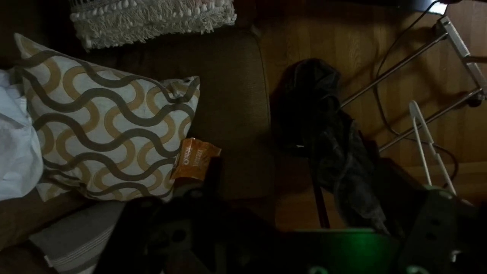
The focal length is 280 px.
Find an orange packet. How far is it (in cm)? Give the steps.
Location: (196, 157)
Opposite edges: (191, 178), (203, 141)
Size in the image = √((203 − 191)² + (178 − 141)²) = 39 px
Actual size ≈ 12.3 cm
Distance = focal length × actual size / size in the image = 280 × 12.3 / 39 = 88.3 cm
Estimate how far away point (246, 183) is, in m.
0.917
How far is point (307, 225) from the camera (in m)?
1.416
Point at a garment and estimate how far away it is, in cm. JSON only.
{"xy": [339, 152], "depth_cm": 61.3}
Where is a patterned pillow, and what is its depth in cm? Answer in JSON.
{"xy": [113, 126], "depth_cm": 73.7}
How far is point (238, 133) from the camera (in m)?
0.857
